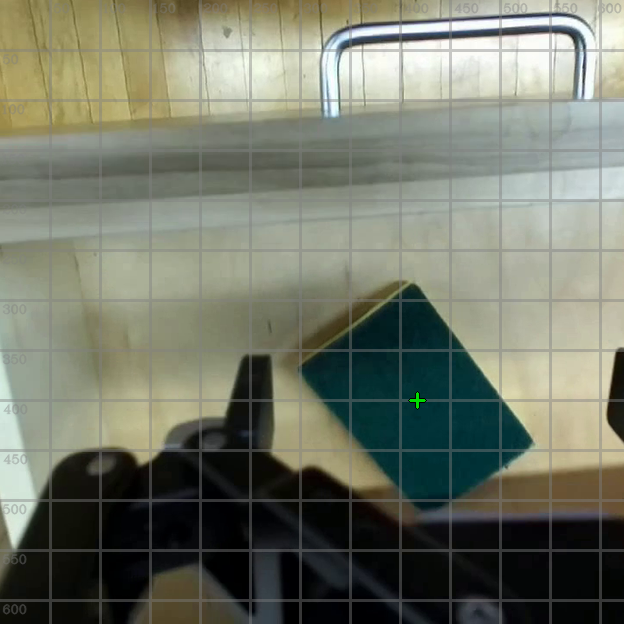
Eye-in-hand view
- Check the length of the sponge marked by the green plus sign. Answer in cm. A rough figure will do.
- Looks like 11 centimetres.
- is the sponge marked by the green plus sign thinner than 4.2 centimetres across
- No.
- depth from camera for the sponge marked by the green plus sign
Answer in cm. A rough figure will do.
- Estimated at 30 centimetres.
